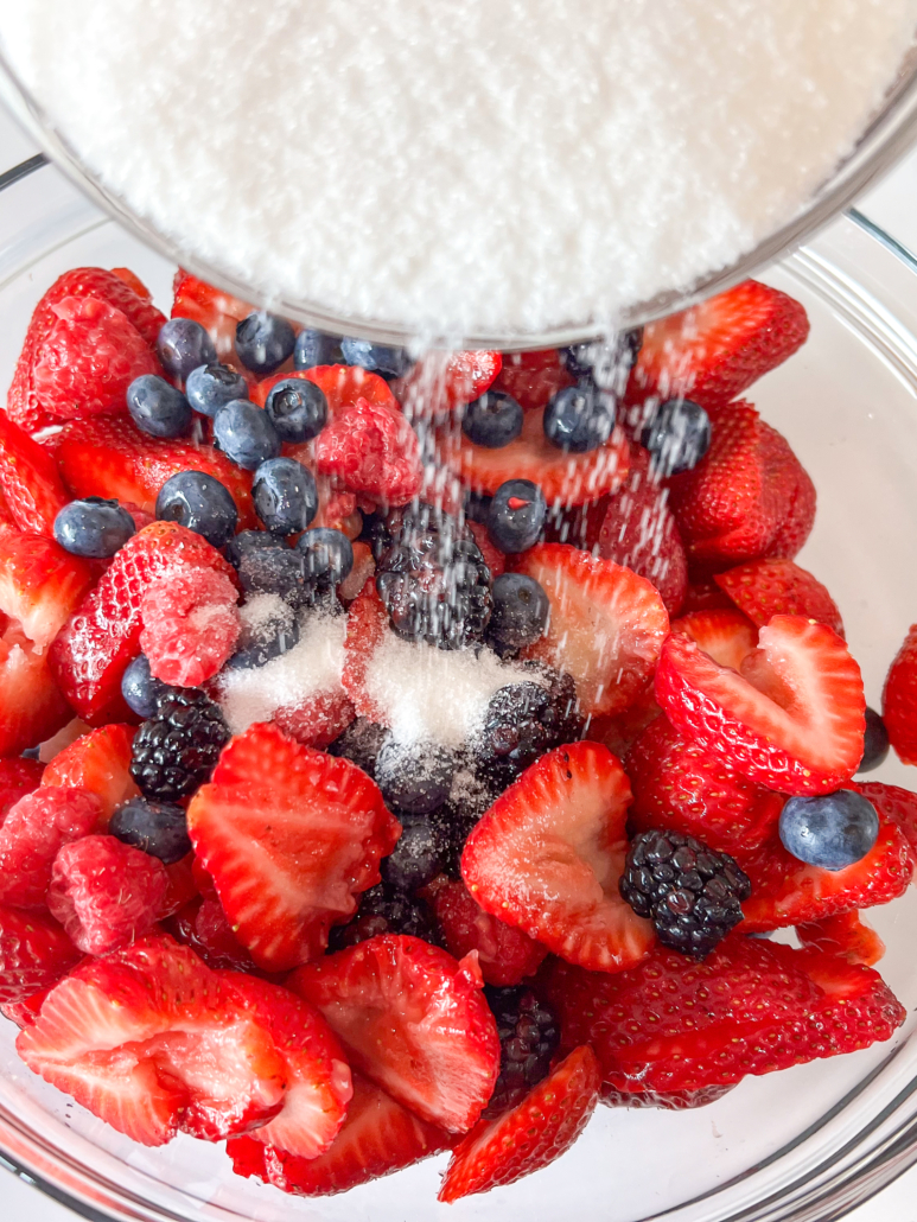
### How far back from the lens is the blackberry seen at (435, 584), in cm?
21.9

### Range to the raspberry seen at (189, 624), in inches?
8.2

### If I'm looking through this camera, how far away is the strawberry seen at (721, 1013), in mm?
206

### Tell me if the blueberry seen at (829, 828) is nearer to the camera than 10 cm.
no

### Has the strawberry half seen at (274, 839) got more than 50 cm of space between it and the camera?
no

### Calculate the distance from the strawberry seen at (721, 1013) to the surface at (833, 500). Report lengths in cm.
11.6

